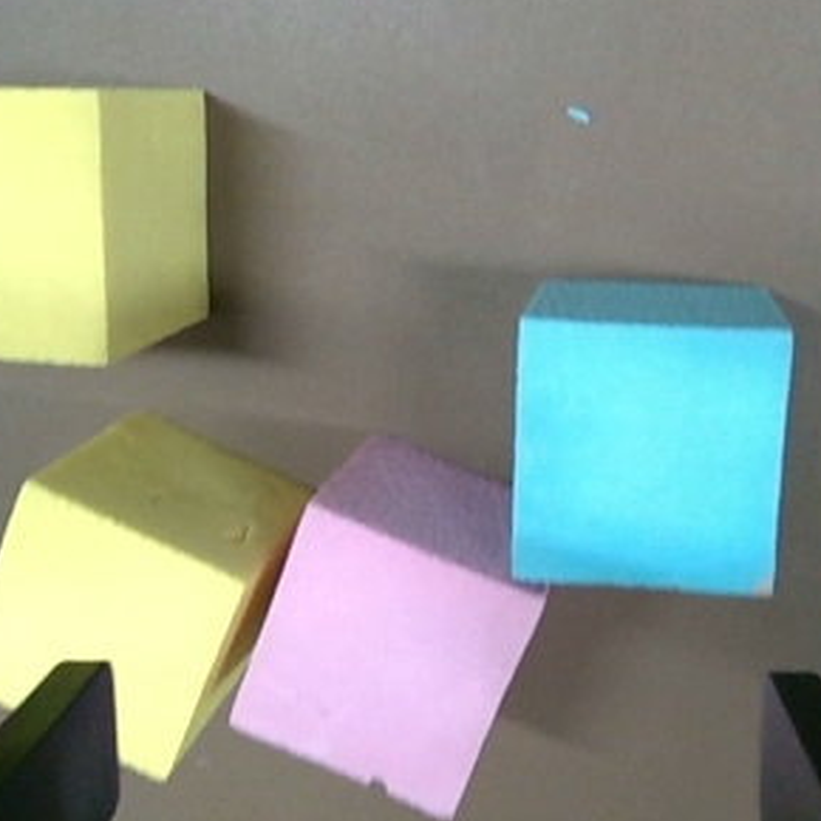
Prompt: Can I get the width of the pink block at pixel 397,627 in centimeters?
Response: Approximately 5.9 cm.

